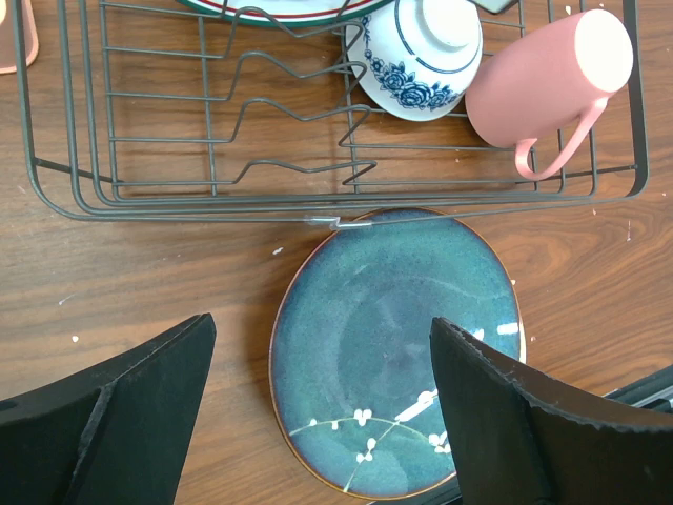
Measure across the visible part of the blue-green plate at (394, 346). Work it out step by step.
Actual size ≈ 21.0 cm
Opposite edges: (325, 482), (459, 221)
Apparent size = √((459 - 325)² + (482 - 221)²) = 293 px
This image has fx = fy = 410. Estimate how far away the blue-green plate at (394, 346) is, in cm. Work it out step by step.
Distance from the camera = focal length · actual size / apparent size = 410 · 21.0 / 293 = 29.4 cm
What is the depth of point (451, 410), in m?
0.120
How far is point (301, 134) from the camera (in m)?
0.335
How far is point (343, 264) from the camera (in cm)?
28.8
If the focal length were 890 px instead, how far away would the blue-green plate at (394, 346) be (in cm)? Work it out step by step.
Distance from the camera = focal length · actual size / apparent size = 890 · 21.0 / 293 = 63.8 cm
